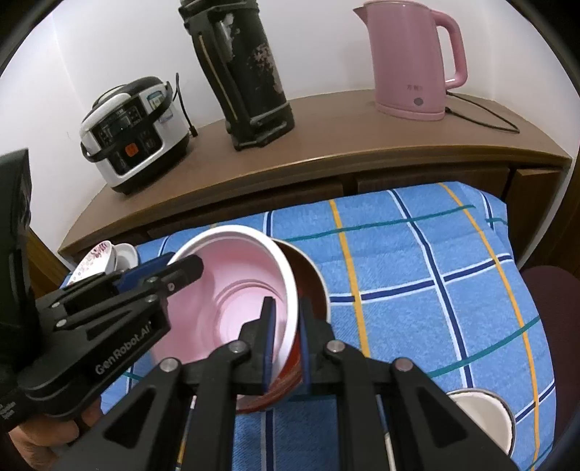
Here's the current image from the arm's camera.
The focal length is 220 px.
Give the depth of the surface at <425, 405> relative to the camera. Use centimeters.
4.6 cm
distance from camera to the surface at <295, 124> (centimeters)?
36.6 cm
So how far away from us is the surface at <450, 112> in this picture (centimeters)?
31.3 cm
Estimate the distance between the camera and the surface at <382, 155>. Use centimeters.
25.0 cm
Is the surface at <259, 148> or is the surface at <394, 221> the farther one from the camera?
the surface at <259, 148>
